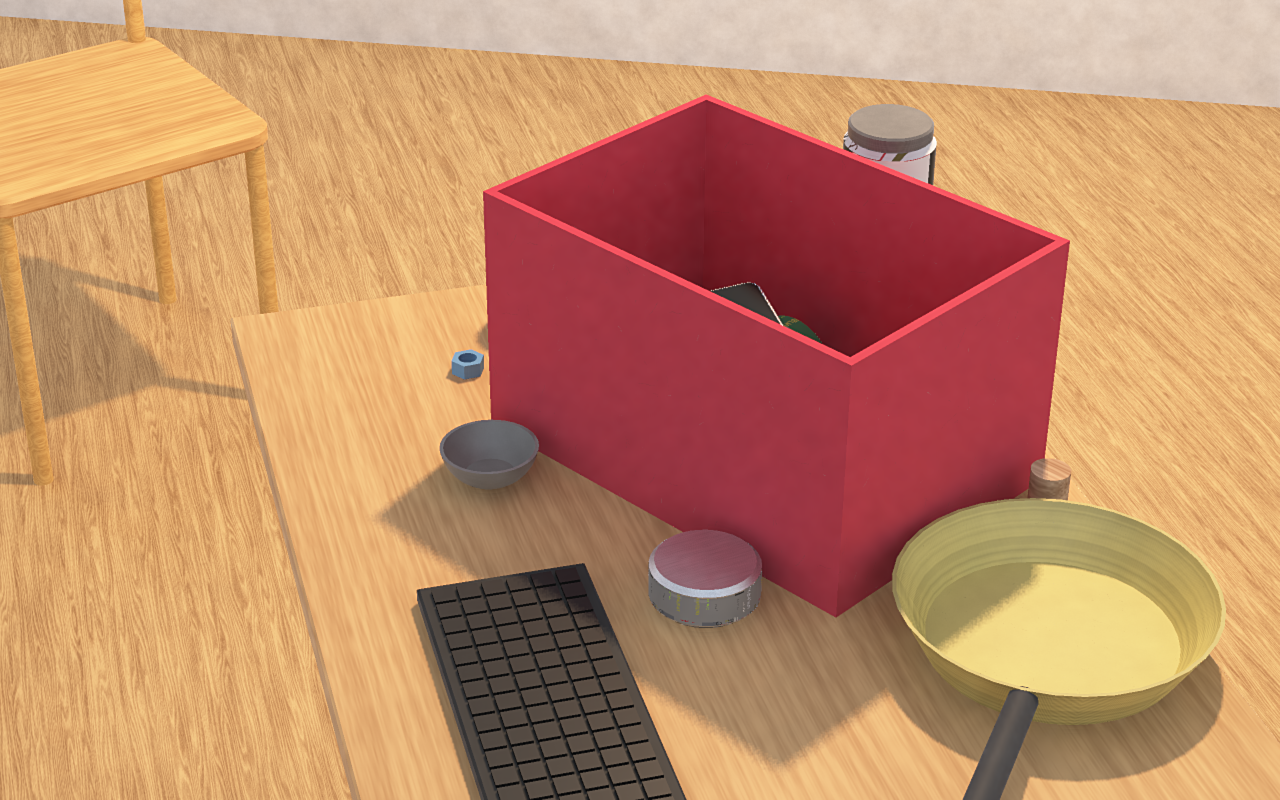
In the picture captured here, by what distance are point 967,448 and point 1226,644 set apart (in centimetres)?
139.2

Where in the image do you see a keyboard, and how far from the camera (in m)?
[544, 690], 1.629 m

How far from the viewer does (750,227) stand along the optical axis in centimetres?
200.4

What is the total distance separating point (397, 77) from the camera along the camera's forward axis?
4555 mm

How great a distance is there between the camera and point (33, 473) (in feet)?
10.926

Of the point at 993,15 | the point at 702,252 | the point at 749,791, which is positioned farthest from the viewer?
the point at 993,15

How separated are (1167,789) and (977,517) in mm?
287

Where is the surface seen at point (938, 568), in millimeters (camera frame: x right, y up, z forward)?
(226, -128, 1748)

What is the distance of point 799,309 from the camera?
200.0cm

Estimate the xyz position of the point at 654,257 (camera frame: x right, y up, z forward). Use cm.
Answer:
(1.3, 12.4, 201.2)

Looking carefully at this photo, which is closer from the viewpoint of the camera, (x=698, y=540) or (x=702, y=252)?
(x=698, y=540)

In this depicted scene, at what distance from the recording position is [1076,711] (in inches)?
62.99

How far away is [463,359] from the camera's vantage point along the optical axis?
2.026 m

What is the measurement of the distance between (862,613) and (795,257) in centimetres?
37.7

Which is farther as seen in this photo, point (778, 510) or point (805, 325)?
point (805, 325)

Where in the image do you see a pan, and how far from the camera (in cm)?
(1054, 615), 172.2 cm

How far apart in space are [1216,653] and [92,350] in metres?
1.790

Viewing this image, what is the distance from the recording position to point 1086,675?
166.2cm

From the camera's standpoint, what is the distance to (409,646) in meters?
1.694
